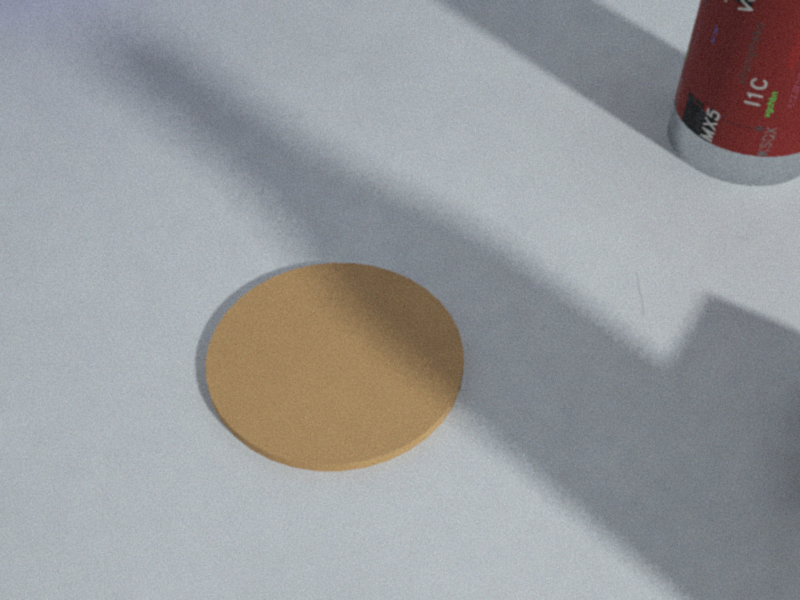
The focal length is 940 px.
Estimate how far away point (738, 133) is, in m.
0.360
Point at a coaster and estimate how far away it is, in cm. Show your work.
Position in the image: (335, 366)
Endpoints: (206, 367), (463, 367)
Size in the image = 463 − 206 = 257 px
True size ≈ 8.5 cm
Distance from the camera = focal length × true size / size in the image = 940 × 8.5 / 257 = 31.1 cm
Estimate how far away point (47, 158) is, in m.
0.386
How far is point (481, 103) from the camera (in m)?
0.412
